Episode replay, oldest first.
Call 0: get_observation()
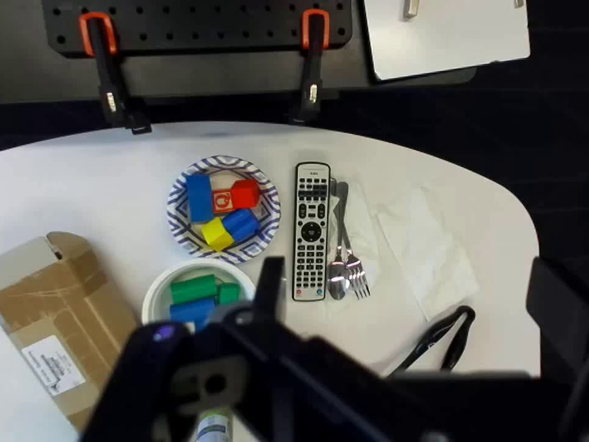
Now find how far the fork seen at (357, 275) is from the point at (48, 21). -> 502 mm
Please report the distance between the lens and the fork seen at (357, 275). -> 688 mm
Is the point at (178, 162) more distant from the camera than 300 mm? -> Yes
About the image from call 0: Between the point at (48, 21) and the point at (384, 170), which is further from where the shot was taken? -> The point at (384, 170)
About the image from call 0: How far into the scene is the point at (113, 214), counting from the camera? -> 637 mm
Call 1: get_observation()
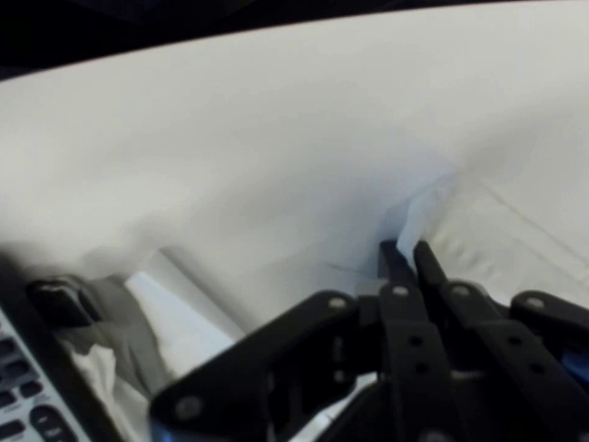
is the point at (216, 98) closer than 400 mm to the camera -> Yes
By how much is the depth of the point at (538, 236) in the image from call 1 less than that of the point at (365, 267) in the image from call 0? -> 526 mm
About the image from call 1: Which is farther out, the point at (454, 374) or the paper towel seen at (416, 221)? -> The paper towel seen at (416, 221)
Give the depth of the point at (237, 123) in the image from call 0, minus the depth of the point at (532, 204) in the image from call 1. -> 479 mm
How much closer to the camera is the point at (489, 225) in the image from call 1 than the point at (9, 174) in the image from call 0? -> 451 mm
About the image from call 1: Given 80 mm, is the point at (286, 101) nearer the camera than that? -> No
